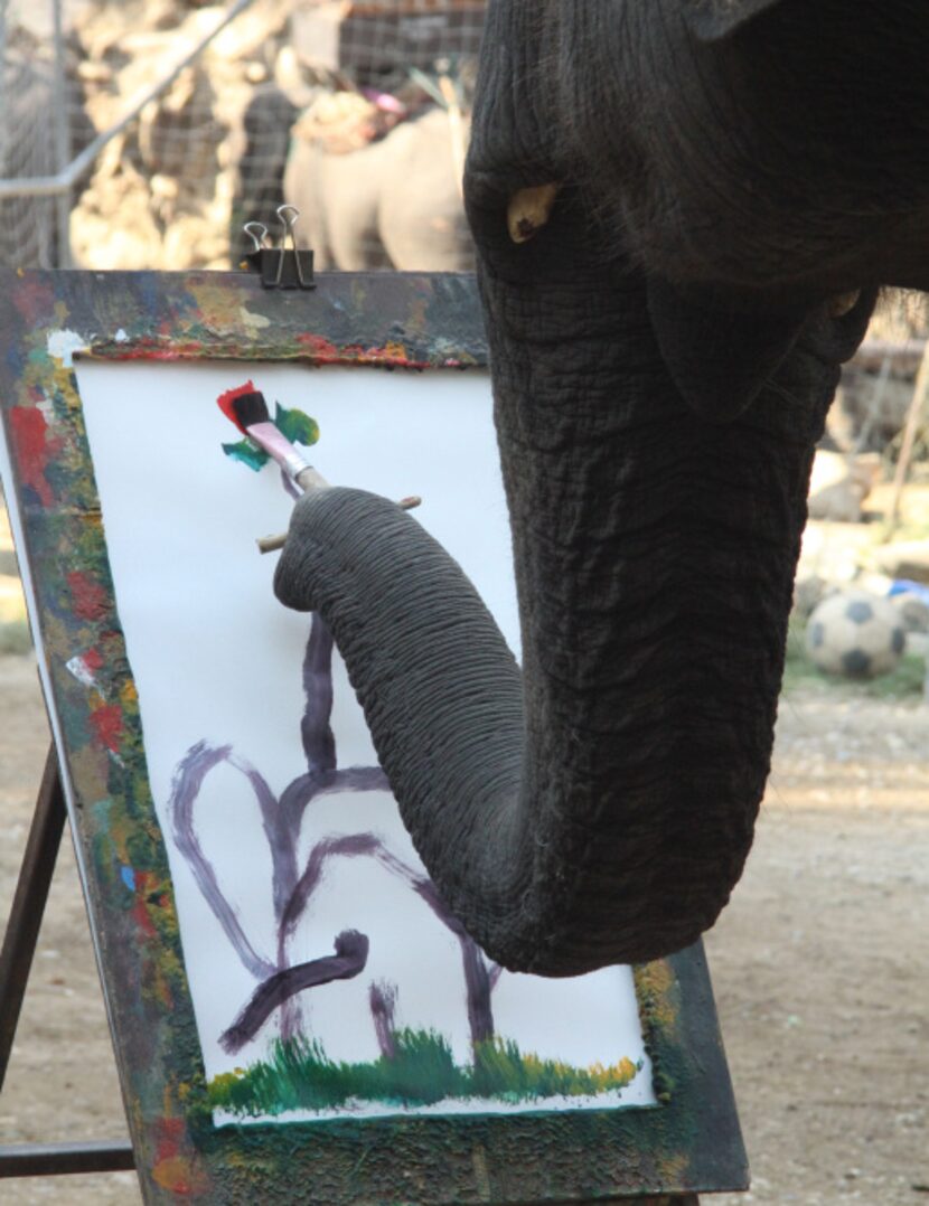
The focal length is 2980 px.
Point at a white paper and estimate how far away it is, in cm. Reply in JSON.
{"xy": [256, 698], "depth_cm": 287.2}
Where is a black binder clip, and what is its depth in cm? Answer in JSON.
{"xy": [281, 256], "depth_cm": 299.4}
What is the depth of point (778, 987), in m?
4.256
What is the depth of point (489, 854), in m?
2.216
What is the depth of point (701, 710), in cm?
204.1
